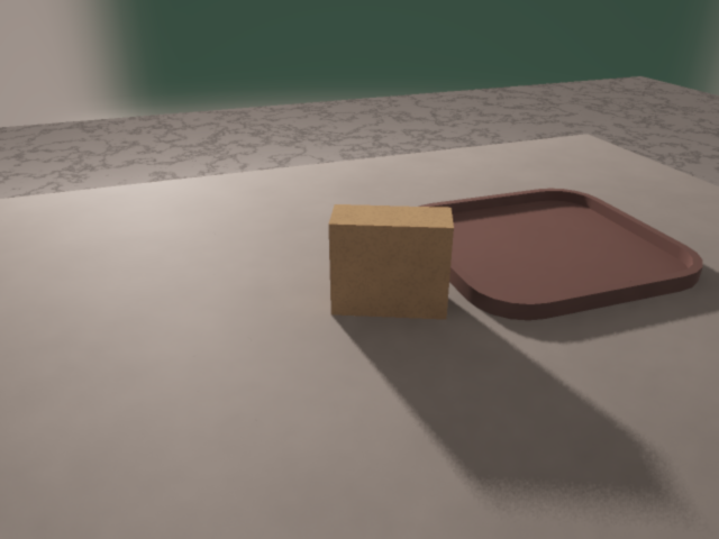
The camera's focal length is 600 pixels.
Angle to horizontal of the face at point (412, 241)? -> 90°
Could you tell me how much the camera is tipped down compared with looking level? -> 28°
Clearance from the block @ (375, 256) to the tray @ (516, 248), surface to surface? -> 1.3 cm
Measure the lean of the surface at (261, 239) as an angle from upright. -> 90°
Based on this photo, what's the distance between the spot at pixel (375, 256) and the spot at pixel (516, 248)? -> 17.3 cm
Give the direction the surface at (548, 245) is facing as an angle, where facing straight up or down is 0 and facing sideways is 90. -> 0°
